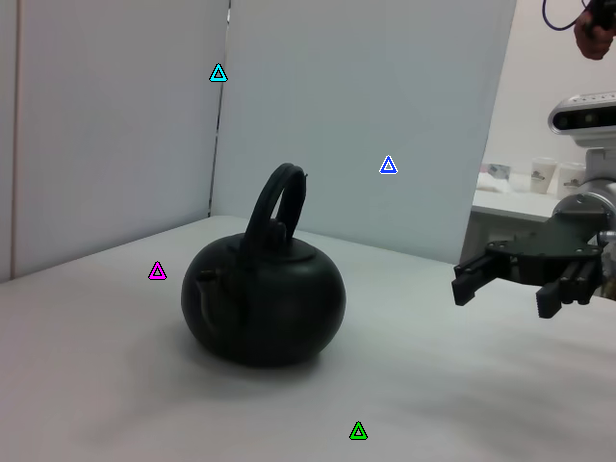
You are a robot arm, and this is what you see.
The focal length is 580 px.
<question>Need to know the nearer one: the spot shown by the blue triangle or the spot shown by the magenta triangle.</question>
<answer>For the spot shown by the blue triangle versus the spot shown by the magenta triangle, closer to the camera is the spot shown by the magenta triangle.</answer>
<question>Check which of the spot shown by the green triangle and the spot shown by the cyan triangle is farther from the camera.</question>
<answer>Of the spot shown by the green triangle and the spot shown by the cyan triangle, the more remote from the camera is the spot shown by the cyan triangle.</answer>
